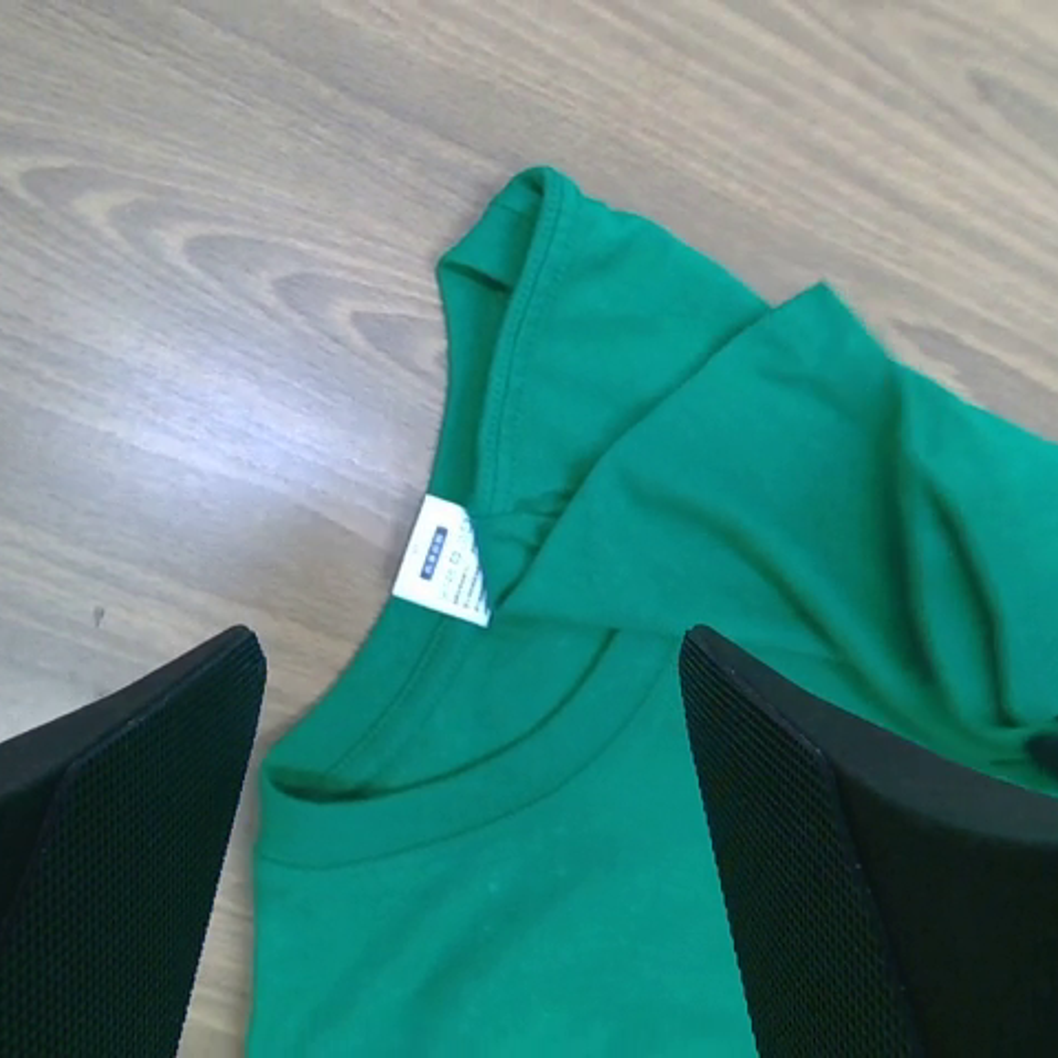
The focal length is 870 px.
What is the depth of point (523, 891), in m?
0.264
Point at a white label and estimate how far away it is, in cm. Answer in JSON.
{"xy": [439, 574], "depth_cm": 24.8}
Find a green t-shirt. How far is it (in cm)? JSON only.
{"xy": [675, 452], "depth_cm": 26.4}
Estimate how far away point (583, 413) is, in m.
0.257
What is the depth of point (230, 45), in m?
0.242
